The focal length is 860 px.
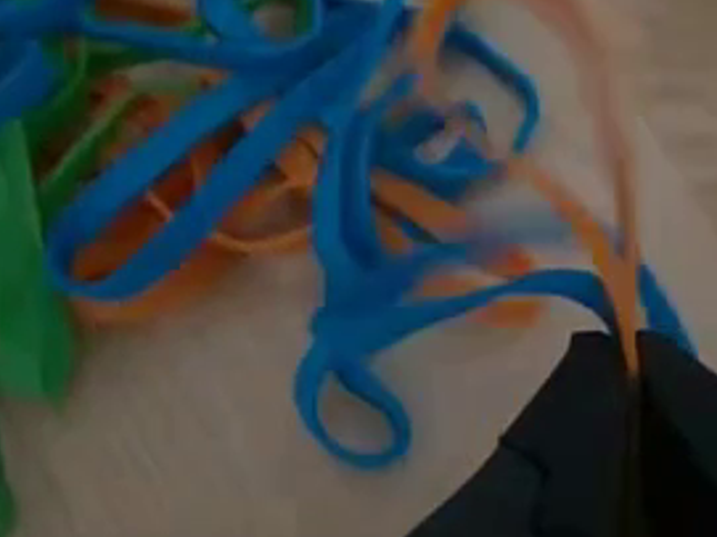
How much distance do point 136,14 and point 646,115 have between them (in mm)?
105

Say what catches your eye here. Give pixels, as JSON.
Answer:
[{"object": "orange rubber band", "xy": [604, 239]}]

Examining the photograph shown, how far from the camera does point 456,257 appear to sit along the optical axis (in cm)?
16.6

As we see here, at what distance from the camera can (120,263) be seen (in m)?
0.164

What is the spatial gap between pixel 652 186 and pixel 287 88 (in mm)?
75

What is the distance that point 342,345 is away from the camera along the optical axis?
163 millimetres

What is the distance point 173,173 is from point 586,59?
8.6 centimetres

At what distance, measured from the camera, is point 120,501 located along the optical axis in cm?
16.2

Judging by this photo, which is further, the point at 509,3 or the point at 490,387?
the point at 509,3

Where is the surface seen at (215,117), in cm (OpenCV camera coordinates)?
(-2.5, -2.8, 16.6)

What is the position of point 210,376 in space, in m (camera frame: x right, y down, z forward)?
(-0.026, 0.019, 0.167)

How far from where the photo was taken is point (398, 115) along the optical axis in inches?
6.83

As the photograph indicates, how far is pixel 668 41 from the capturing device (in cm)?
17.7

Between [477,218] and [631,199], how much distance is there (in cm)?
3.1

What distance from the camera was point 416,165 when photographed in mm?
169

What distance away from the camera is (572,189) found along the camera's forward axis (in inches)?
6.66
